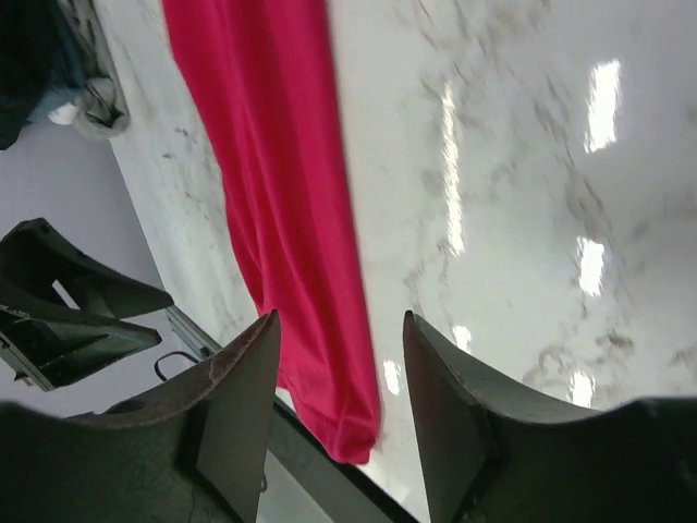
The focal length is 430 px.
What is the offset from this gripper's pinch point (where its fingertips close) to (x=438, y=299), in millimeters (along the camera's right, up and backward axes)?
(49, 2, -72)

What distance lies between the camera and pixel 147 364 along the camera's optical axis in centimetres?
87.4

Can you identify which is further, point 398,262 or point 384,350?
point 384,350

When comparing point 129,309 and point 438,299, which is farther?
point 129,309

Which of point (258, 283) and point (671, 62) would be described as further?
point (258, 283)

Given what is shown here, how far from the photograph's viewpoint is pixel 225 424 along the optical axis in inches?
3.22

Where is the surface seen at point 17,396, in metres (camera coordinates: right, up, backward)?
(-0.577, -0.235, -0.740)

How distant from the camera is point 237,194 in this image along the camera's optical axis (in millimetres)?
338

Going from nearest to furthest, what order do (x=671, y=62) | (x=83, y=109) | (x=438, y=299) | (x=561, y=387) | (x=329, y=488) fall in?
1. (x=671, y=62)
2. (x=561, y=387)
3. (x=438, y=299)
4. (x=329, y=488)
5. (x=83, y=109)

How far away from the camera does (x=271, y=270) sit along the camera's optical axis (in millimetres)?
309

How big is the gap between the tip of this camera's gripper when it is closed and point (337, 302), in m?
0.141

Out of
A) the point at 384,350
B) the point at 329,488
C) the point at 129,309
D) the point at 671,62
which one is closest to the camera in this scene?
the point at 671,62

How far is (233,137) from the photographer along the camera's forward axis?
0.321 metres

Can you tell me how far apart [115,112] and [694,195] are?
0.603m

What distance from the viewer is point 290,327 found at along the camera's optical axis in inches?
12.71

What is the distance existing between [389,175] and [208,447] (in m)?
0.167

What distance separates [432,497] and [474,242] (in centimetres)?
11.3

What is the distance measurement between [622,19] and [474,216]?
0.084 metres

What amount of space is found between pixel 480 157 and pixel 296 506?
1.986 ft

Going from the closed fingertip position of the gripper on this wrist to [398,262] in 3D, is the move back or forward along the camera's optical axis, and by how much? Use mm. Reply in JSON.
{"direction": "forward", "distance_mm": 86}

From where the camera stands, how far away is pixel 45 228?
336 millimetres

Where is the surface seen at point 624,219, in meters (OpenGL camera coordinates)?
(0.090, 0.014, -0.137)

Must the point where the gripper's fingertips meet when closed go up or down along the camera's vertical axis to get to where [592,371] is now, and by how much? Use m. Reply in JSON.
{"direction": "down", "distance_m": 0.022}

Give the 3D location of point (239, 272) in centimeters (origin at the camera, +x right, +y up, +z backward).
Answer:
(-11.2, -1.1, -44.3)

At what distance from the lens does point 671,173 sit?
123 mm

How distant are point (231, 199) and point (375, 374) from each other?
184 mm

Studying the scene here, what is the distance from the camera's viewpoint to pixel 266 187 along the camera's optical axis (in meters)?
0.283
